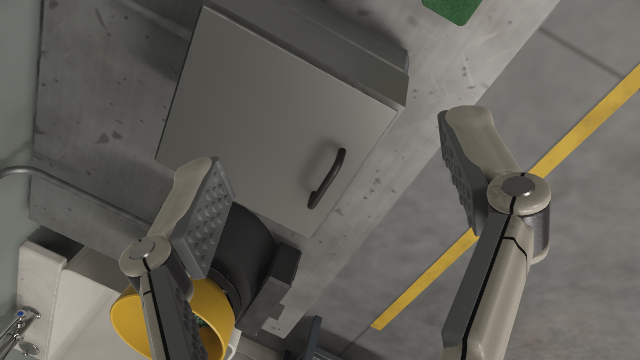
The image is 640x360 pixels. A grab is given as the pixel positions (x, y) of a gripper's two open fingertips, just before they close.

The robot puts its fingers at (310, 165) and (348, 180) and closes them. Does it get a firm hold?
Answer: Yes

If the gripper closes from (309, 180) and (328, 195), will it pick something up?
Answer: Yes

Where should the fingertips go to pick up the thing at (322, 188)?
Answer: [[316, 169], [339, 181]]

